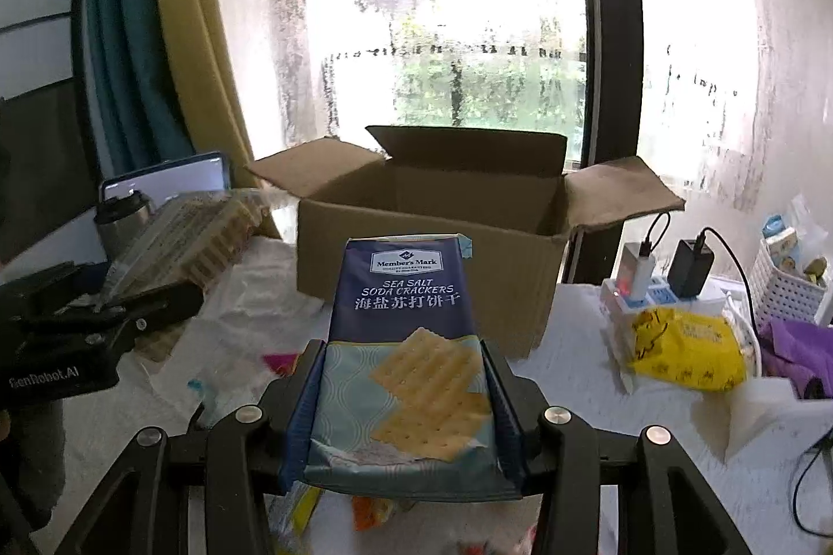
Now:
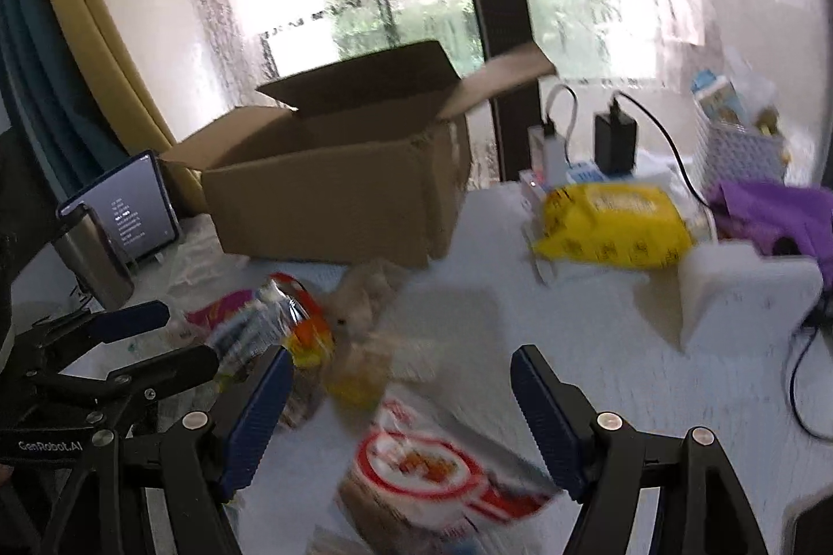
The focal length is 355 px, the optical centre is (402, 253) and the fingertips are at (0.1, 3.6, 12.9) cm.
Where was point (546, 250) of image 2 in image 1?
[637, 367]
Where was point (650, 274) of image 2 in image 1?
[704, 393]
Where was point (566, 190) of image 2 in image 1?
[657, 311]
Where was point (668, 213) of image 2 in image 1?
[732, 345]
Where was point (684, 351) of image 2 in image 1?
[726, 463]
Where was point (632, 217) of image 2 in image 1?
[708, 347]
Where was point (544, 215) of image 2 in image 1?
[633, 331]
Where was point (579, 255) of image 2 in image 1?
[661, 374]
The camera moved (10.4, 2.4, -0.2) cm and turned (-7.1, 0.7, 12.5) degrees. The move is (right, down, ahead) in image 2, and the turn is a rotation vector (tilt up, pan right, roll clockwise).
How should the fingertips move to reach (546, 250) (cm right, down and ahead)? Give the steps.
Same point in image 1: (637, 367)
Lens distortion: too large to triangulate
Estimated depth ~ 25.9 cm
Right of the camera ~ 11.1 cm
Down from the camera ~ -0.2 cm
Offset = (right, down, depth) - fingertips = (11.1, -0.2, 25.9) - (0.1, 3.6, 12.9) = (11.0, -3.8, 13.0) cm
Between the fingers? no
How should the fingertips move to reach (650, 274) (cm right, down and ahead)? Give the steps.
Same point in image 1: (704, 393)
Lens distortion: too large to triangulate
Estimated depth ~ 25.5 cm
Right of the camera ~ 21.8 cm
Down from the camera ~ 1.8 cm
Offset = (right, down, depth) - fingertips = (21.8, 1.8, 25.5) - (0.1, 3.6, 12.9) = (21.7, -1.8, 12.6) cm
Between the fingers? no
